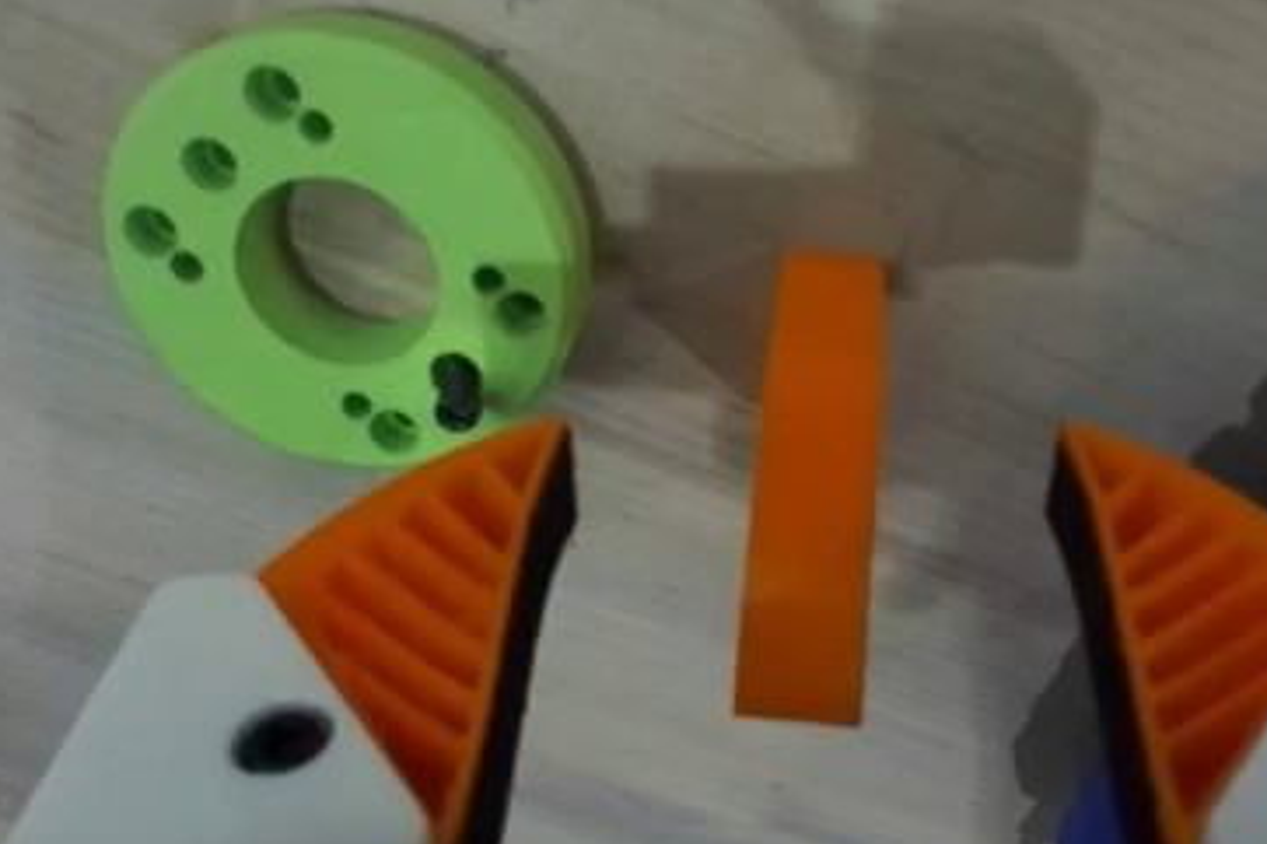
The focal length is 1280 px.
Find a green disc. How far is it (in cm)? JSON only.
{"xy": [330, 96], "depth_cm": 22.2}
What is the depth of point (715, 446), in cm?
27.7
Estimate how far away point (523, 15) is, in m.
0.23
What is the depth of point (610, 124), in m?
0.24
